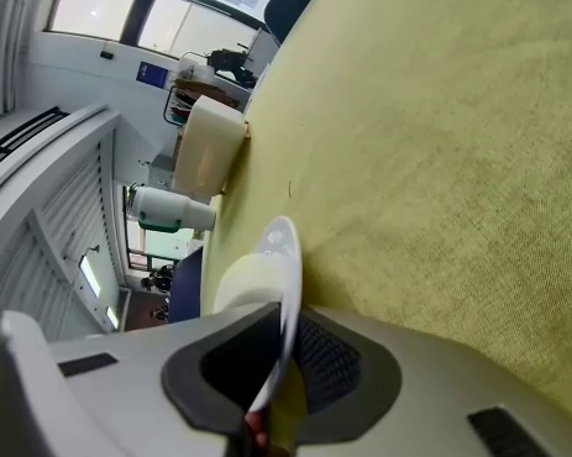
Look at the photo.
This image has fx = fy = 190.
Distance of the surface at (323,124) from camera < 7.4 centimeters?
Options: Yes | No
No
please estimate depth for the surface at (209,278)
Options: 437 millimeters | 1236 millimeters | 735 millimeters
437 millimeters
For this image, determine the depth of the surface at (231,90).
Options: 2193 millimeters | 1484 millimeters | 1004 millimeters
2193 millimeters
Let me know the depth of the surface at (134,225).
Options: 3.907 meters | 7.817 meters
3.907 meters
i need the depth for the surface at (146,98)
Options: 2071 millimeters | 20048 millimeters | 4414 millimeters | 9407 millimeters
2071 millimeters
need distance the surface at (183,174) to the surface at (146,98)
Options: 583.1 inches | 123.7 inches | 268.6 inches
123.7 inches
